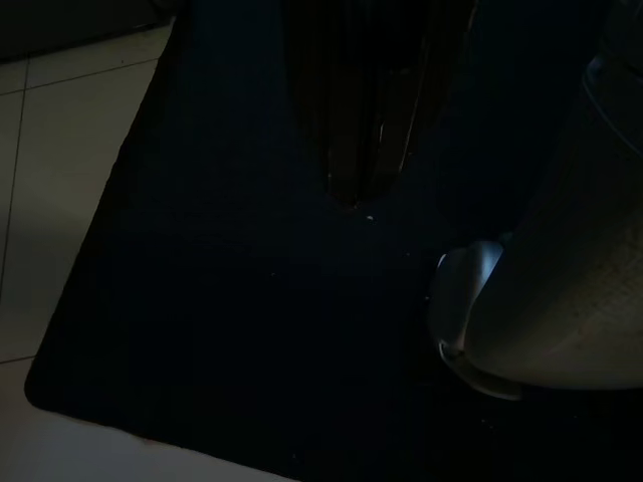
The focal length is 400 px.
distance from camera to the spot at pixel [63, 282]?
Around 72.6 cm
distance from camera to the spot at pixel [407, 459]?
Around 51.9 cm
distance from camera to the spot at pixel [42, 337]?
Around 69.4 cm
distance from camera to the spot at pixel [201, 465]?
Around 56.3 cm
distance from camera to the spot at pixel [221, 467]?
Around 55.9 cm
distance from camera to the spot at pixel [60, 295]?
Around 71.3 cm
